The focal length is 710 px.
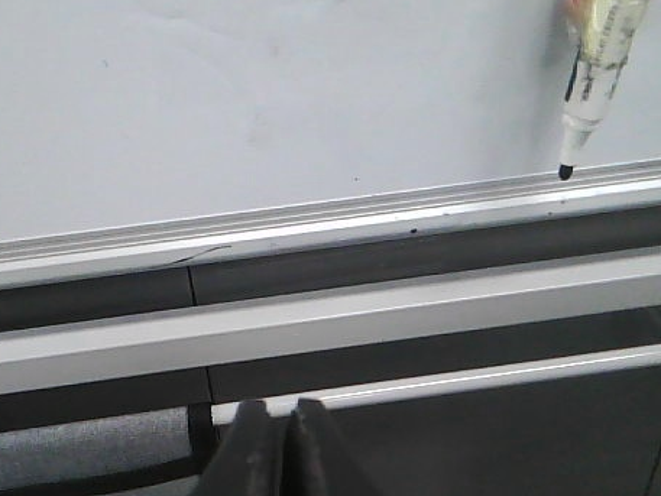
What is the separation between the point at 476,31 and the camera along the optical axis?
253 millimetres

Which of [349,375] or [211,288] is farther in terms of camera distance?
[349,375]

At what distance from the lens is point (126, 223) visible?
27.1 cm

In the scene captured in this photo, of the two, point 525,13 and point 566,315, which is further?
point 566,315

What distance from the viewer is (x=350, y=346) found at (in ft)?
1.04

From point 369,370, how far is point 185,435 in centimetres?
9.3

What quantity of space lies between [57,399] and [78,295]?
6.1 centimetres

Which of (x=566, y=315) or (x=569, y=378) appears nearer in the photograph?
(x=566, y=315)

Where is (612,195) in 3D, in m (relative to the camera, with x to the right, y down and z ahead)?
(0.113, -0.021, 0.297)

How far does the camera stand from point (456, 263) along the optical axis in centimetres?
31.5

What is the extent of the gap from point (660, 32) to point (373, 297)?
147 mm

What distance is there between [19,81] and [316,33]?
101mm

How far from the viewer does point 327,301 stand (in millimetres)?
311

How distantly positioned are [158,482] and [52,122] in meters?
0.19

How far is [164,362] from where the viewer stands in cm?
30.6

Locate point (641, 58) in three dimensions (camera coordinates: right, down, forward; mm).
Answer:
(113, -69, 271)

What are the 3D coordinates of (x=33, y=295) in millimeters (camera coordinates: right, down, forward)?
(-121, 19, 284)

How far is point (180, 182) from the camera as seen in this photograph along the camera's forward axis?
26.5 cm

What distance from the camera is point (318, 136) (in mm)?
264

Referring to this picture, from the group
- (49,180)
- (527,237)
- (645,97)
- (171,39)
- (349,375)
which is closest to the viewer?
(171,39)

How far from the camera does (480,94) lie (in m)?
0.27

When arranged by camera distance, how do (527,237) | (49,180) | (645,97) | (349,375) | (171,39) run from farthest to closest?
(349,375), (527,237), (645,97), (49,180), (171,39)

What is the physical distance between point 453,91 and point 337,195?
0.189 feet
